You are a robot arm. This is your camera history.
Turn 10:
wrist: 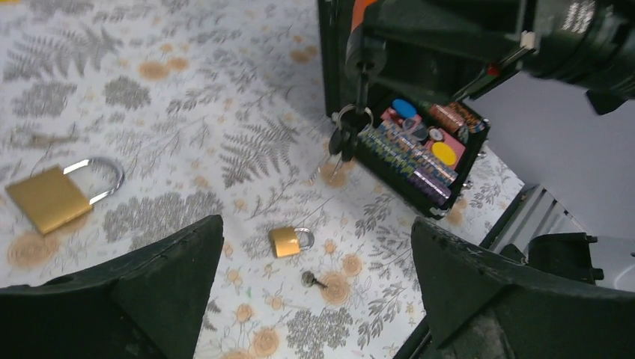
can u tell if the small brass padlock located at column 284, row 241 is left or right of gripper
Left
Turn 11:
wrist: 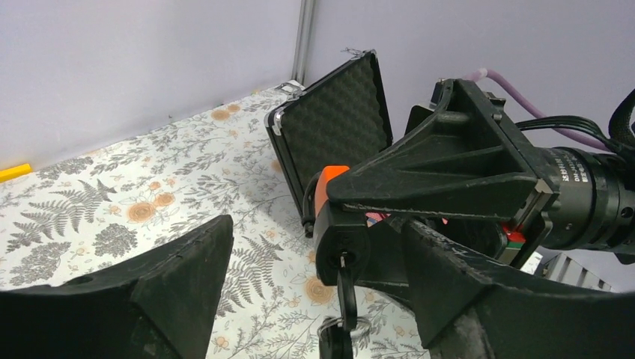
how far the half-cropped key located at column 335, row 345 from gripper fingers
5.2 cm
